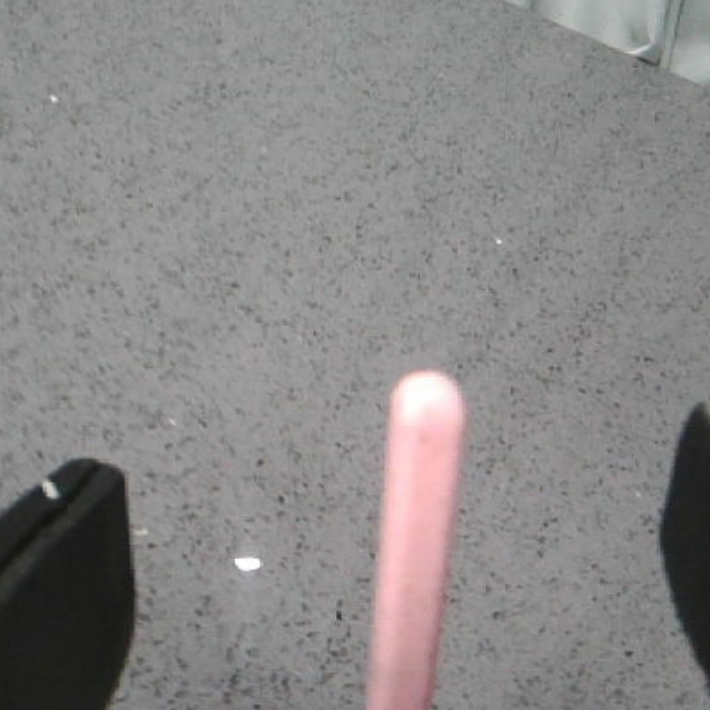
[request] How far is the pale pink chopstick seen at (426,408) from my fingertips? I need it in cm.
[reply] The fingertips are 3.2 centimetres from the pale pink chopstick seen at (426,408).
